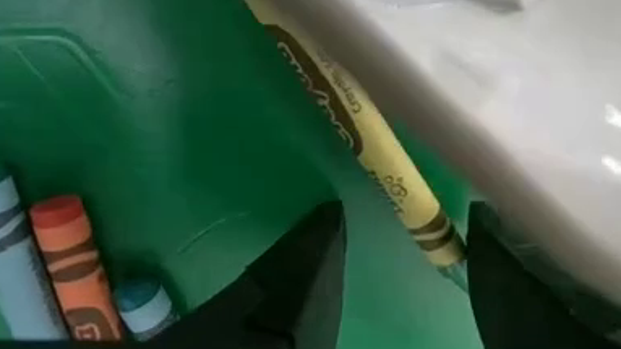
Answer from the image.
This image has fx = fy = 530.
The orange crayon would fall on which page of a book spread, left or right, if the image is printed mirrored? Right.
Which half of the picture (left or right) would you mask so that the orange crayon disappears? Left.
